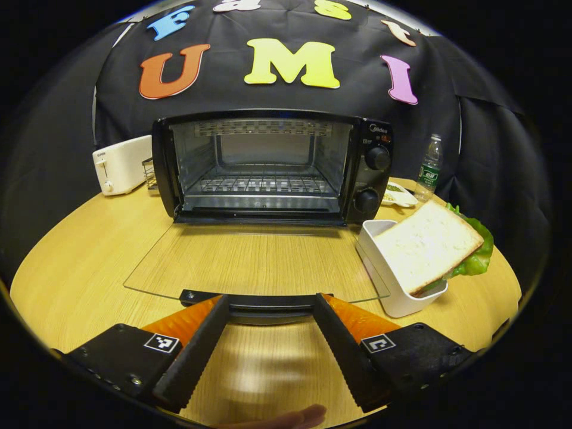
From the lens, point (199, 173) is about 31.3 cm away.
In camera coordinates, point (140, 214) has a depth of 29.8 cm.
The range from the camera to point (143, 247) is 21.9 cm.
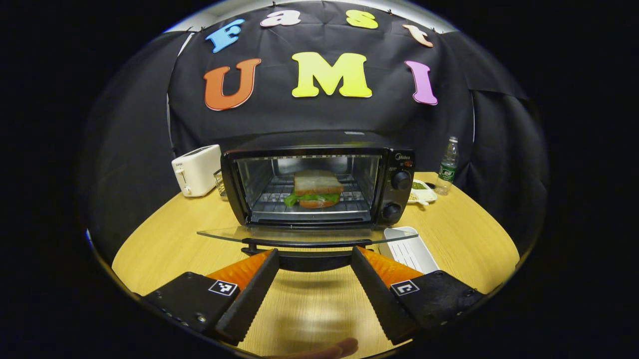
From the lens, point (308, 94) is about 55.3 cm away.
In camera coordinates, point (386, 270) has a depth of 9.2 cm.
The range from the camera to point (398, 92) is 52.8 cm.
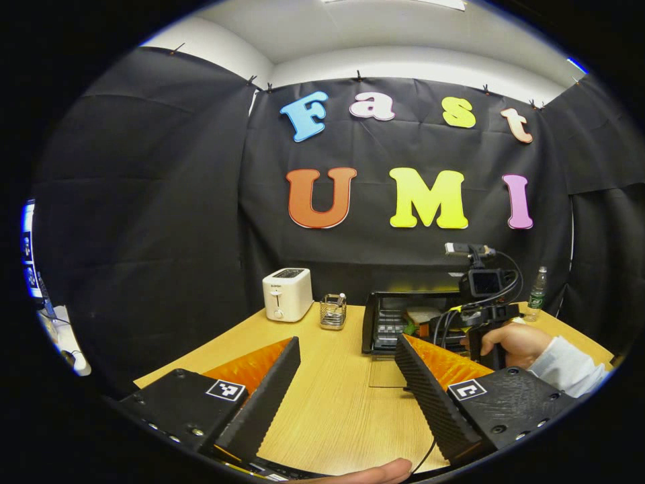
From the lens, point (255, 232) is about 94.1 cm away.
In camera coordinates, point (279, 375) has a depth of 9.7 cm.
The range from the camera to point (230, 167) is 83.9 cm.
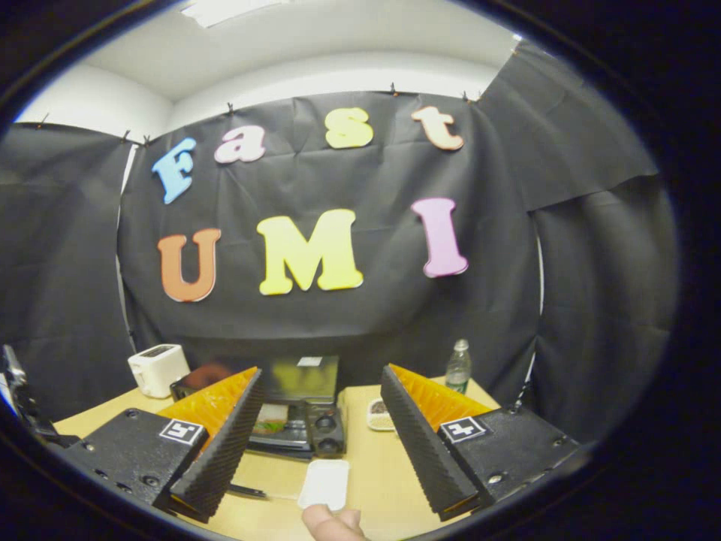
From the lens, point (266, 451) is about 33.1 cm away.
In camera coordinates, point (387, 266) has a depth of 82.2 cm.
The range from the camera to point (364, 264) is 82.6 cm.
